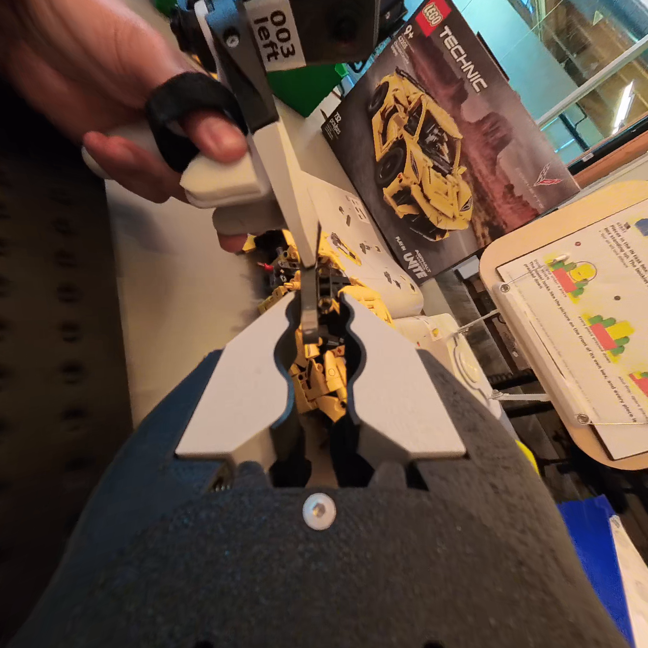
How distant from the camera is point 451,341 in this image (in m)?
0.54

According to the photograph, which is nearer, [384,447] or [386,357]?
[384,447]

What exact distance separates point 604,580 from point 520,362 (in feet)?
12.66

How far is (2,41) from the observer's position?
0.439 ft

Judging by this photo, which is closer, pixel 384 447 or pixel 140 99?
pixel 384 447

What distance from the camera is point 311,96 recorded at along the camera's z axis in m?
0.50

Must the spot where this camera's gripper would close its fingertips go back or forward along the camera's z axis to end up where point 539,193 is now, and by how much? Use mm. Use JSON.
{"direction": "forward", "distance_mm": 247}

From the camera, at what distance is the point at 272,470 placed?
191 millimetres

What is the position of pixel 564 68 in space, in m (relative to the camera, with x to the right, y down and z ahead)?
(2.712, -2.876, 3.062)

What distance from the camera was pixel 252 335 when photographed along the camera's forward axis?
4.00 inches

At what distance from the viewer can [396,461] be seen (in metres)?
0.06

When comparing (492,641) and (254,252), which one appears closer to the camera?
(492,641)

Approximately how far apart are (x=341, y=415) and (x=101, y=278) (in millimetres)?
175

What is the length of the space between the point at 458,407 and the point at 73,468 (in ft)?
0.50

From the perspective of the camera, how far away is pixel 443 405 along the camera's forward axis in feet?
0.24

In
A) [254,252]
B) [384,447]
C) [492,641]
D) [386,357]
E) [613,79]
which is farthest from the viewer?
[613,79]

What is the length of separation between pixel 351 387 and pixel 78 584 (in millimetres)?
65

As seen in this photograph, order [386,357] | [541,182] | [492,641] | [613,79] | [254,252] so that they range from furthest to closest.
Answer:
[613,79] → [541,182] → [254,252] → [386,357] → [492,641]

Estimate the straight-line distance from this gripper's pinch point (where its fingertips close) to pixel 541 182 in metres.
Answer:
0.44

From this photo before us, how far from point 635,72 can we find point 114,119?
16.229 ft

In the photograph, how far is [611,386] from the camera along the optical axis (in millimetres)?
348

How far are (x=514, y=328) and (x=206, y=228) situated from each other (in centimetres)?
42.4

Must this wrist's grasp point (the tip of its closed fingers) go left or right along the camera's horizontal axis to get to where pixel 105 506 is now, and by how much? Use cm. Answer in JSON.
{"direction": "left", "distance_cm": 4.2}

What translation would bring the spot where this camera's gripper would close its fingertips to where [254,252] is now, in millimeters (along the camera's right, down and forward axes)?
(-69, -57, 124)

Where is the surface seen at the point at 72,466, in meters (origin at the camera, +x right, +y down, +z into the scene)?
(-0.106, 0.060, 0.115)

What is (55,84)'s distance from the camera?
0.469 ft

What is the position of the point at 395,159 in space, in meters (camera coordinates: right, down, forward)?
(0.129, -0.299, 0.494)
